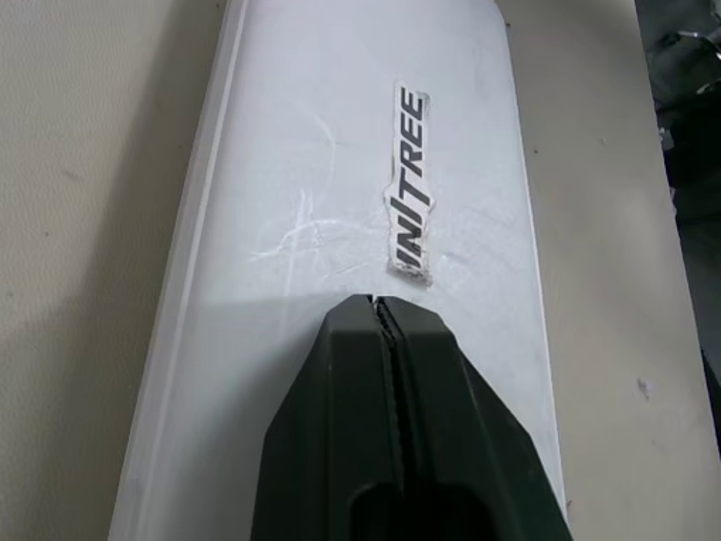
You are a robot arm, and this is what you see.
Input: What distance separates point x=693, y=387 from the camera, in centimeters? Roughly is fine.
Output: 18 centimeters
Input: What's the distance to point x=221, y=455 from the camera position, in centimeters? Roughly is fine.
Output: 8 centimeters
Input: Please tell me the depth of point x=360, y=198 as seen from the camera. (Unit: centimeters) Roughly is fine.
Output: 11 centimeters
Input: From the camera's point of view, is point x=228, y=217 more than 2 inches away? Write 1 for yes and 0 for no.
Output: 1
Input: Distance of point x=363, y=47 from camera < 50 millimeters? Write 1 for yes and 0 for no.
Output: 0
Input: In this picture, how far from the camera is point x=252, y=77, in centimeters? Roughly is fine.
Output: 11 centimeters
